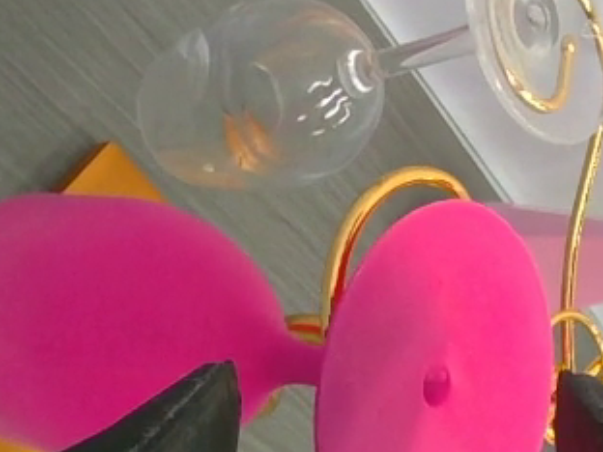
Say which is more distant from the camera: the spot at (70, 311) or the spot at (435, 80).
the spot at (435, 80)
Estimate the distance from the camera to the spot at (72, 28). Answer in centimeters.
~49.6 cm
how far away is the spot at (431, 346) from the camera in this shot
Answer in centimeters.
~16.0 cm
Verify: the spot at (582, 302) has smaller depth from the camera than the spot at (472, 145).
yes
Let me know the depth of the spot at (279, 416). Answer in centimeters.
~57.8 cm
